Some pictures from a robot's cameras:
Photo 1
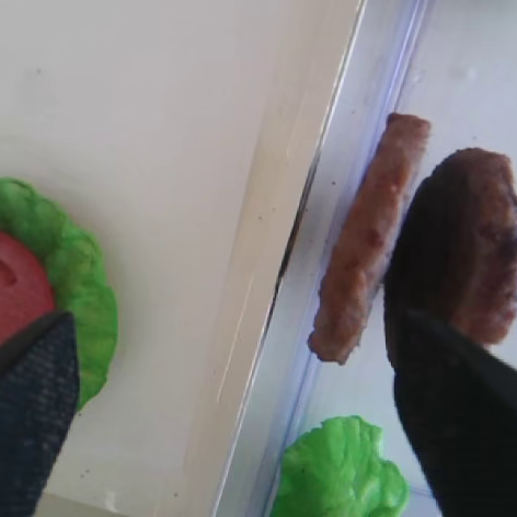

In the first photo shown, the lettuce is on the left.
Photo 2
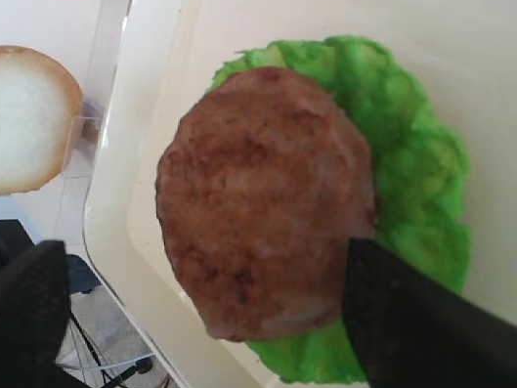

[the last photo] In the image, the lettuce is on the right.
